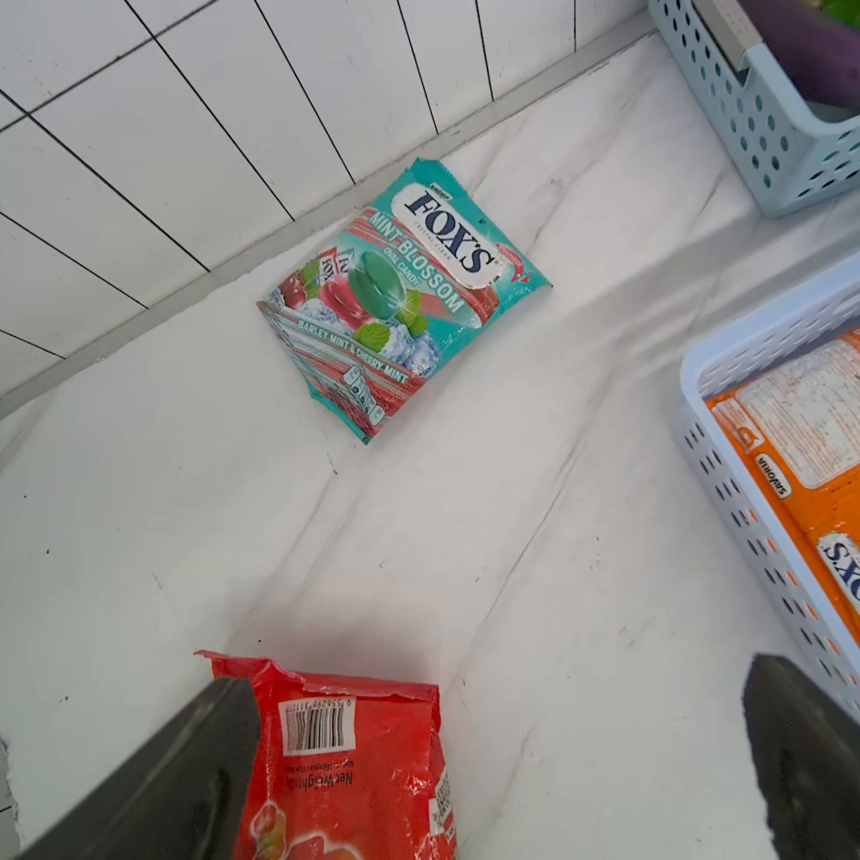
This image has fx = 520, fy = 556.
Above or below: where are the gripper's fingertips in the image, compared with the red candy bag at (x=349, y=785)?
above
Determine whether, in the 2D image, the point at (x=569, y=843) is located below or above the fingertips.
below
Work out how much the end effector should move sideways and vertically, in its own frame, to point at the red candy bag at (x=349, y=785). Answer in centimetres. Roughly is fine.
left: 6 centimeters, then down: 17 centimeters
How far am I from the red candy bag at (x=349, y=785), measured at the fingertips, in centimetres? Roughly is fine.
around 19 centimeters
